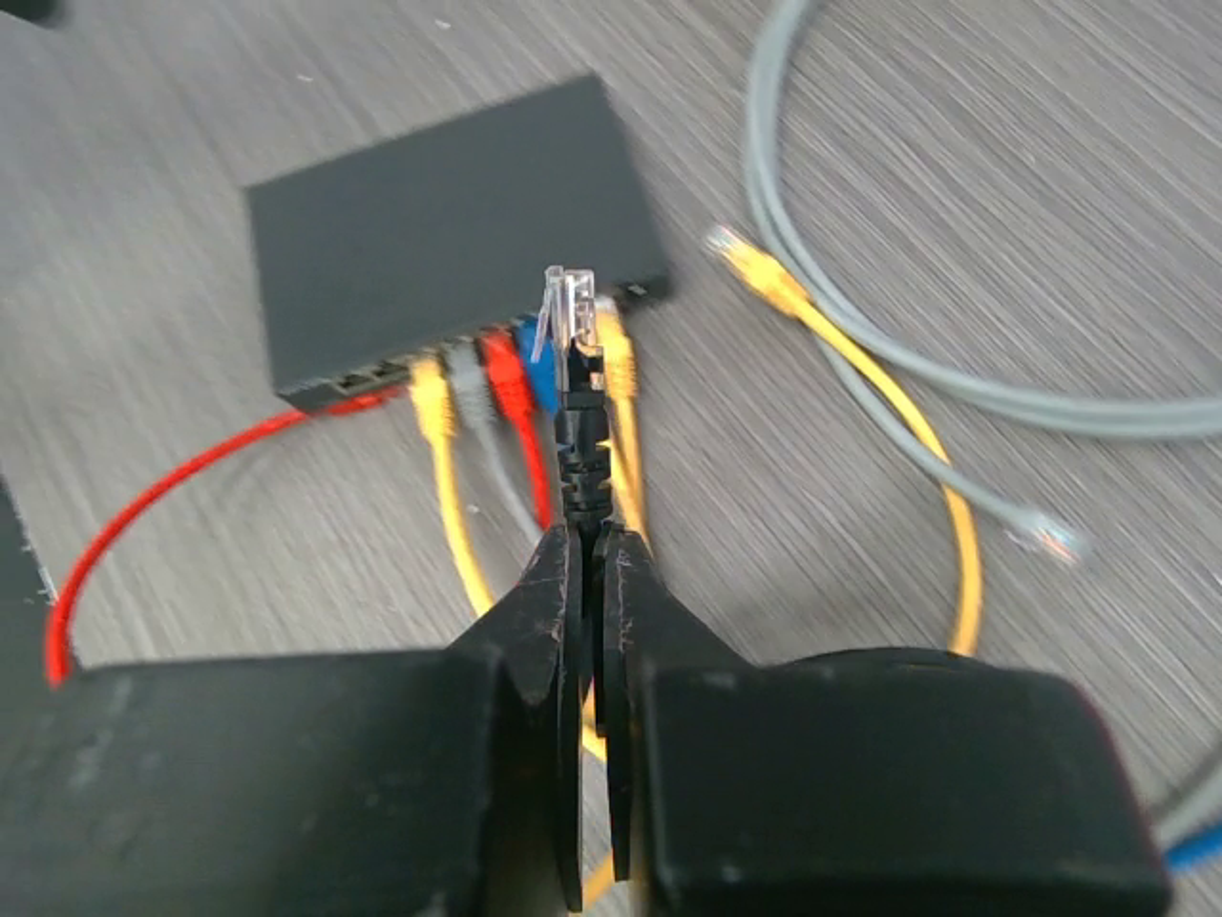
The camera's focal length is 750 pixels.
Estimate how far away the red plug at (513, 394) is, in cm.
28.2
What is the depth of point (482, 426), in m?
0.278
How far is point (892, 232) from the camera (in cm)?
29.7
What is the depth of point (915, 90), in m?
0.311
